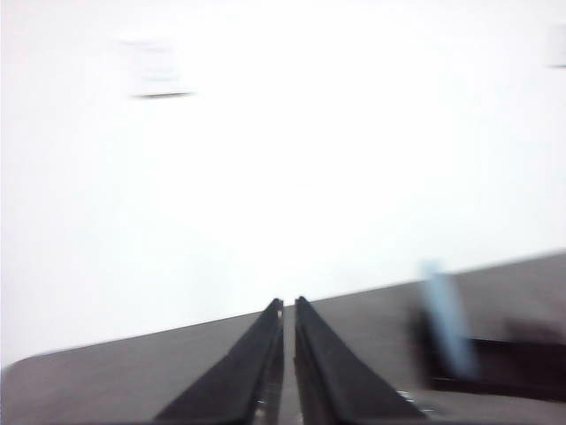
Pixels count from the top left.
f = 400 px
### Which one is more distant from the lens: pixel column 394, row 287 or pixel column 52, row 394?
Pixel column 394, row 287

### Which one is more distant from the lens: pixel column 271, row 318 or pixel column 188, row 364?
Pixel column 188, row 364

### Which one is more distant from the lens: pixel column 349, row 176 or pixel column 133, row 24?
Pixel column 349, row 176

